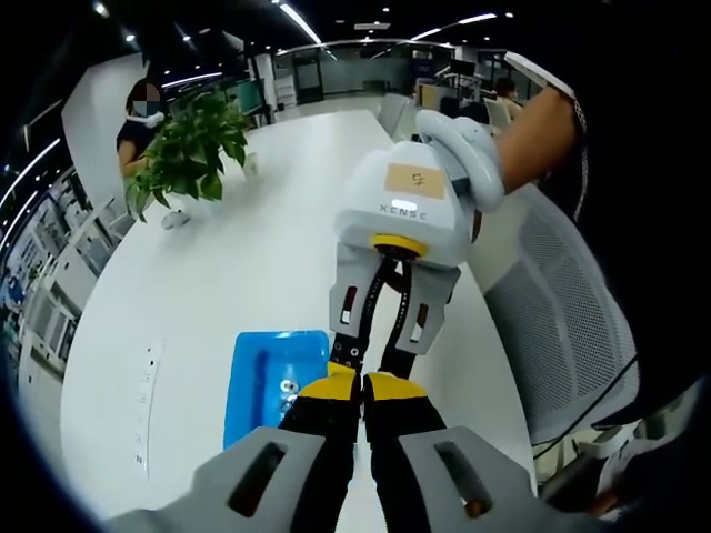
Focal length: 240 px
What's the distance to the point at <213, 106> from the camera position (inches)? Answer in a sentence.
The estimated depth of the point at <213, 106> from the camera is 16 in.
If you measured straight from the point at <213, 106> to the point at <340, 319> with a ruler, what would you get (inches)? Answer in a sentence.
The real-world distance between the point at <213, 106> and the point at <340, 319> is approximately 25 in.
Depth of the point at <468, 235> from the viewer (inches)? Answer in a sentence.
The point at <468, 235> lies at roughly 4 in from the camera.
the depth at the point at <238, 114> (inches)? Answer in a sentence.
The estimated depth of the point at <238, 114> from the camera is 18 in.
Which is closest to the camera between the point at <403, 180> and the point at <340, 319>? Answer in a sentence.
For the point at <403, 180> versus the point at <340, 319>, closer to the camera is the point at <403, 180>.
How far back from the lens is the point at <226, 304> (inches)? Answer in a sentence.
The point at <226, 304> lies at roughly 14 in from the camera.
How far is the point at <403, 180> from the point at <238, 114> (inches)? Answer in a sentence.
A straight line from the point at <403, 180> to the point at <238, 114> would be 25 in long.
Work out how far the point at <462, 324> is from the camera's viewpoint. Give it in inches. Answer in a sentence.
The camera is separated from the point at <462, 324> by 12 in.
